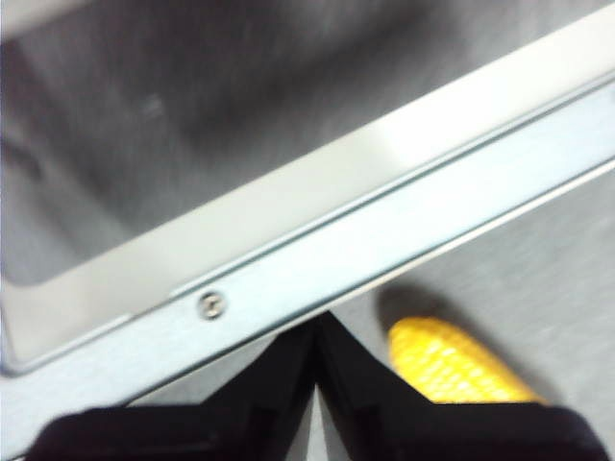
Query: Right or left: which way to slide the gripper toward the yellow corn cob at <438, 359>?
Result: right
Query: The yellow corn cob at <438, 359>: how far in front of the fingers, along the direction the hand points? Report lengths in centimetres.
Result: 6.0
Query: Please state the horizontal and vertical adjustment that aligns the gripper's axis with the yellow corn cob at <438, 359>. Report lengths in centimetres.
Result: right 5.5, then down 5.3
